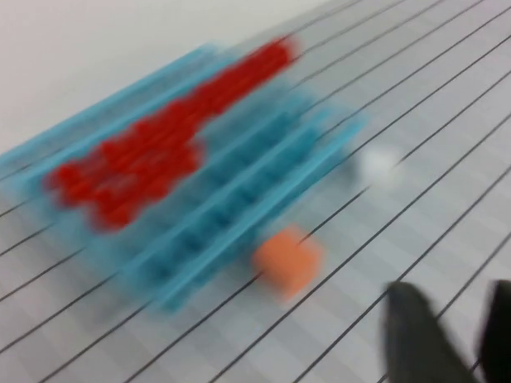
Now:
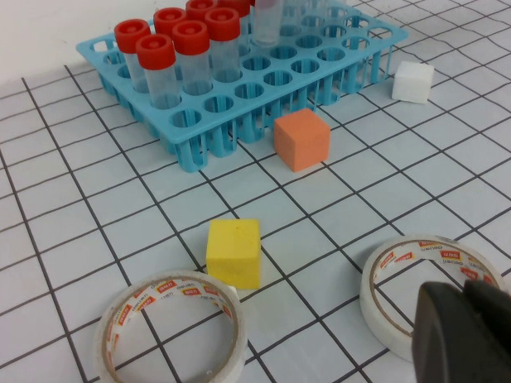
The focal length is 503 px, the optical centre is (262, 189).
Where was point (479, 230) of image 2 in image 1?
hidden
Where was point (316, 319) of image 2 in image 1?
out of view
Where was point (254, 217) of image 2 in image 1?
[252, 380]
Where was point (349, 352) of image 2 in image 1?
out of view
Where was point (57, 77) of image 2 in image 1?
out of view
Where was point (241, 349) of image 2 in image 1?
out of view
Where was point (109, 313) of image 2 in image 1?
out of view
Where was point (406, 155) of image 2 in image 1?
[390, 263]
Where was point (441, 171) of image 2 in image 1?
[429, 281]
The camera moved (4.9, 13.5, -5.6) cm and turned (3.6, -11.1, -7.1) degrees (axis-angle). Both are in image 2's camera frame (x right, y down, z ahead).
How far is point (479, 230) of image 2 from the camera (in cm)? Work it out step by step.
Same point in image 1: hidden, so can't triangulate
Depth by eye: about 37.7 cm
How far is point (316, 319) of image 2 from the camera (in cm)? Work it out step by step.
Same point in image 1: out of view, so can't triangulate
Depth by eye: about 32.6 cm
